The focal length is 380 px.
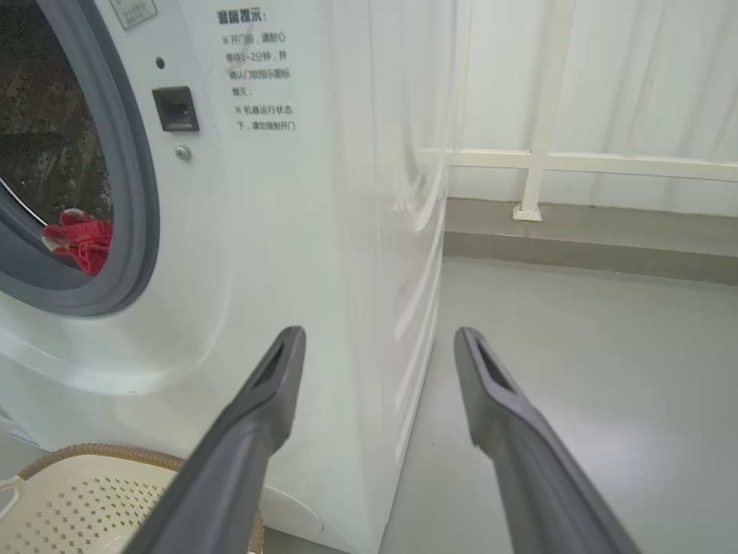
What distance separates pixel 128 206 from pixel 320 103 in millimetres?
156

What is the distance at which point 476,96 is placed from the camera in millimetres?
1037

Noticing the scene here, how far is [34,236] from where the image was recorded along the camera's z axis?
389mm

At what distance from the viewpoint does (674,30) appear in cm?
84.4

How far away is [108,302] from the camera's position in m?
0.30

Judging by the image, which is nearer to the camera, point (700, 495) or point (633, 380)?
point (700, 495)

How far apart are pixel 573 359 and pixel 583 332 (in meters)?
0.09

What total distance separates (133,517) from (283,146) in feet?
1.63

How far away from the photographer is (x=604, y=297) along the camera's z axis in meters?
0.84

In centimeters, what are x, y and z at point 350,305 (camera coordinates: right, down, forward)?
(-1.1, 1.6, 21.1)

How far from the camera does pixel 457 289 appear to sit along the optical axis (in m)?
0.88

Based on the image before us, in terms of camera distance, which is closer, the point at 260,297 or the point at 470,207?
the point at 260,297

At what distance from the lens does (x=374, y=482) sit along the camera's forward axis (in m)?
0.32

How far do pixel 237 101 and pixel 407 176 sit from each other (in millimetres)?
152

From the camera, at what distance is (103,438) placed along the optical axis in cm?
40.9

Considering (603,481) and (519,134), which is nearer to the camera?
(603,481)

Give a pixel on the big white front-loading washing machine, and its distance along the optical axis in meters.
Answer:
[306,231], 0.192 meters

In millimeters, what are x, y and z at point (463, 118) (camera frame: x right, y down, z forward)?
(252, -424, 1039)
